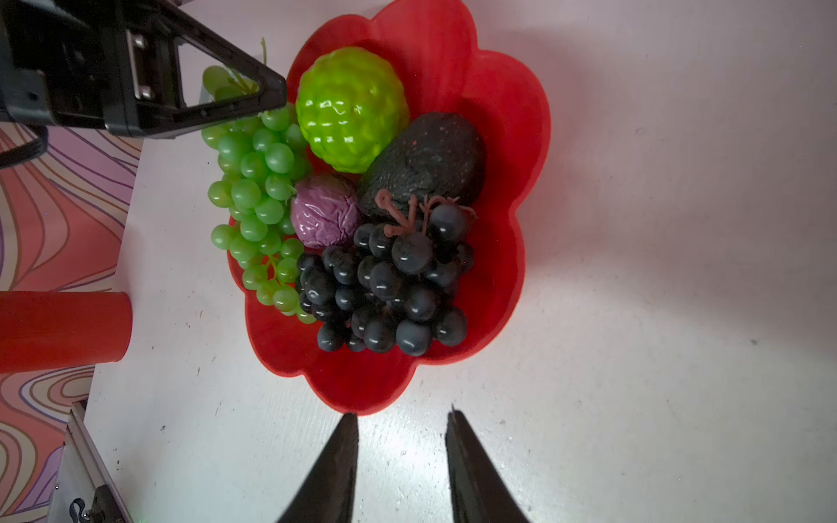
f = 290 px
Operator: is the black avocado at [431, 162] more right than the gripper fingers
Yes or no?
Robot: Yes
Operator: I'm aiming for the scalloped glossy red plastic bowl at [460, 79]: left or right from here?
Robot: Right, as far as I can tell.
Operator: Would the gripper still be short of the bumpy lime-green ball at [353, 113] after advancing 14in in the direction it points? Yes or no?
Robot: No
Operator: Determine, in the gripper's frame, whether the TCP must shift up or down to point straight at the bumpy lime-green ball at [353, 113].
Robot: In the gripper's frame, the vertical direction toward the bumpy lime-green ball at [353, 113] is up.
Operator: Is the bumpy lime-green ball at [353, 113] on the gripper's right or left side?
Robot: left
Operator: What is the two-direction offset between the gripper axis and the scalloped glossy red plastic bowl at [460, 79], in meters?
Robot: It's 0.032m right and 0.101m up in the gripper's frame.
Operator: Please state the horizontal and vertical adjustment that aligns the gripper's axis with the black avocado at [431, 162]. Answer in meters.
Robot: Aligning the claw with the black avocado at [431, 162] in the gripper's frame takes 0.013m right and 0.060m up.
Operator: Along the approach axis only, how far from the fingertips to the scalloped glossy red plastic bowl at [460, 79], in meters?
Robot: 0.151m more.
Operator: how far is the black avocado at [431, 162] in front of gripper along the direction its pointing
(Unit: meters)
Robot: Around 0.113m to go.
